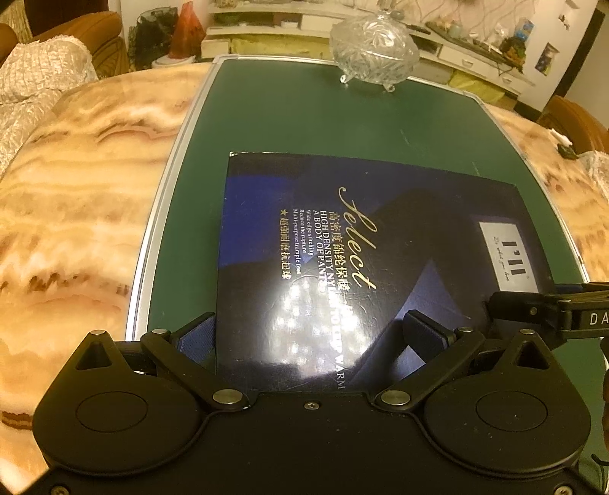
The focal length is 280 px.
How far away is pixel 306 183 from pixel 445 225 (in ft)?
0.318

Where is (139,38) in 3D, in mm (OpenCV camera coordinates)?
(-1036, -1243, 1135)

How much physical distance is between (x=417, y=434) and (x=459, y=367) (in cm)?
3.3

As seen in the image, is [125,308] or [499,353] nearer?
[499,353]

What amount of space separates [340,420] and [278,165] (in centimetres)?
15.7

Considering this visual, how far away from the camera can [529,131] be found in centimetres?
53.9

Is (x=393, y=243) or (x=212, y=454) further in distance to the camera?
(x=393, y=243)

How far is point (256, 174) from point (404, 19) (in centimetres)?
202.7

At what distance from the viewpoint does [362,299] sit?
0.470 ft

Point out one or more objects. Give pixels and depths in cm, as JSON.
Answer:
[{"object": "dark box", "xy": [365, 263], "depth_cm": 15.3}]

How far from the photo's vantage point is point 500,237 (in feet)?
0.597

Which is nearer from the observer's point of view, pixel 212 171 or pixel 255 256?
pixel 255 256

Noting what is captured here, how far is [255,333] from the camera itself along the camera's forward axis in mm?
127

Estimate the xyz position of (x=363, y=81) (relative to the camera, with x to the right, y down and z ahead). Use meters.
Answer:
(0.091, -0.285, 0.432)

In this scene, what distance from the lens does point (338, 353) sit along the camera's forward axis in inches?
5.08

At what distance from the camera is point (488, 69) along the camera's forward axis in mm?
1431

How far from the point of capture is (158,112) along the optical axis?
13.27 inches

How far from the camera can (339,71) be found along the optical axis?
1.451ft
